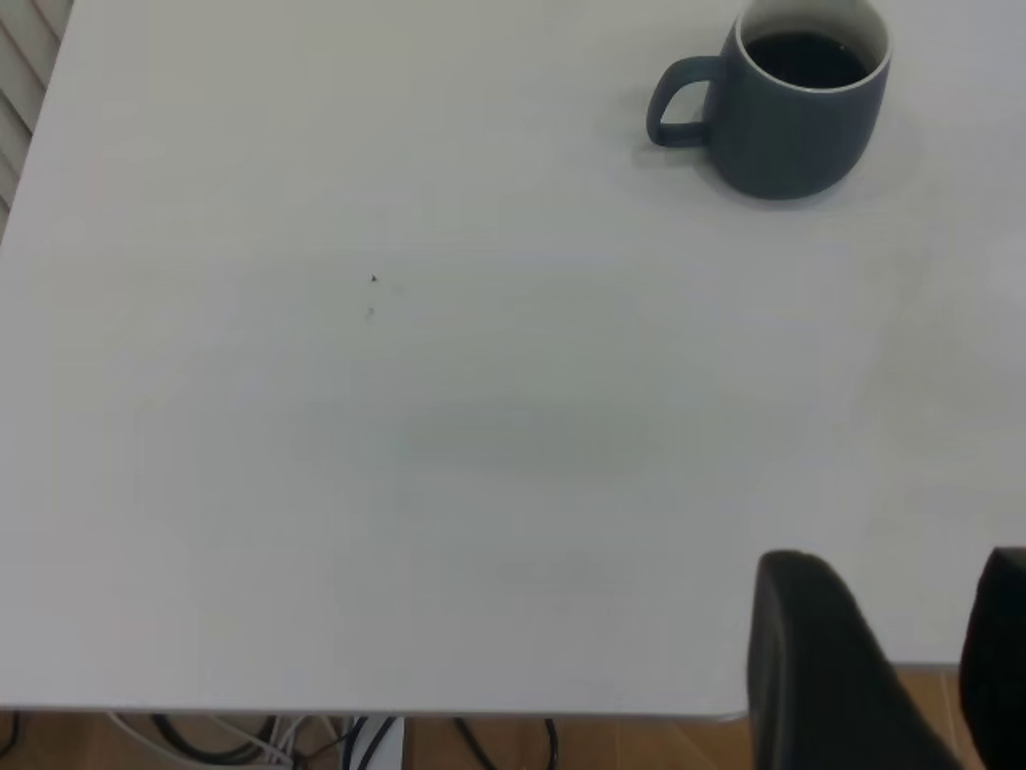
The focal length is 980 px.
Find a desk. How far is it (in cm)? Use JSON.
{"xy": [403, 483], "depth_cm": 50.4}
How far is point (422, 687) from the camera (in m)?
0.459
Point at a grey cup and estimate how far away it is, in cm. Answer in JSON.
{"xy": [800, 100], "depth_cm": 49.8}
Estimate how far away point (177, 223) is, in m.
0.581
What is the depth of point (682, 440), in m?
0.508
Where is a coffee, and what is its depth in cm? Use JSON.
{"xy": [805, 60], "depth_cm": 56.6}
